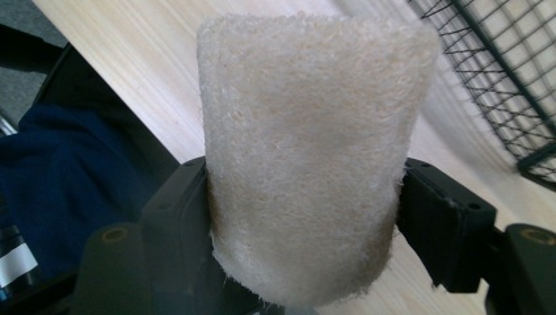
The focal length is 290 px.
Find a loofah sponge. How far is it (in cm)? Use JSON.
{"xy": [315, 82], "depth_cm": 5.8}
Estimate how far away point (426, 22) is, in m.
0.184
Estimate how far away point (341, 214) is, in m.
0.072
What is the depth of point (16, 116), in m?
1.123
